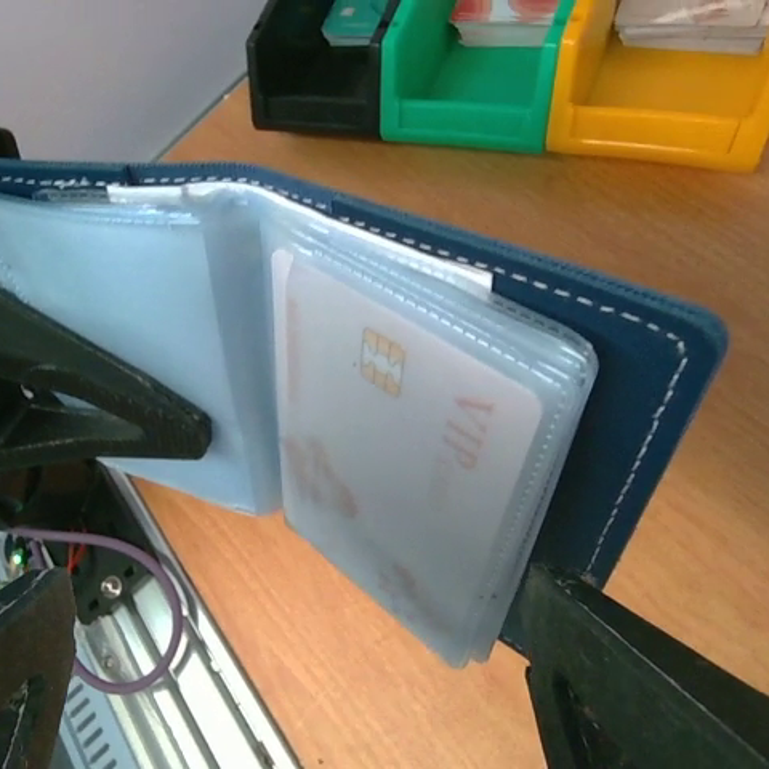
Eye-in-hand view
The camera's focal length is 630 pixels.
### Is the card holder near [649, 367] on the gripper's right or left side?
Right

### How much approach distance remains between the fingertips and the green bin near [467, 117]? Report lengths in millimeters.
399 millimeters

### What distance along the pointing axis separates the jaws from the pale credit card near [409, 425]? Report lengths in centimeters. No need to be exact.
2 centimeters

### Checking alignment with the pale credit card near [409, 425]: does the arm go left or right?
Right

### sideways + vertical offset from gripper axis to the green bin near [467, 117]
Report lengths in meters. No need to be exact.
Right 0.12 meters and up 0.05 meters

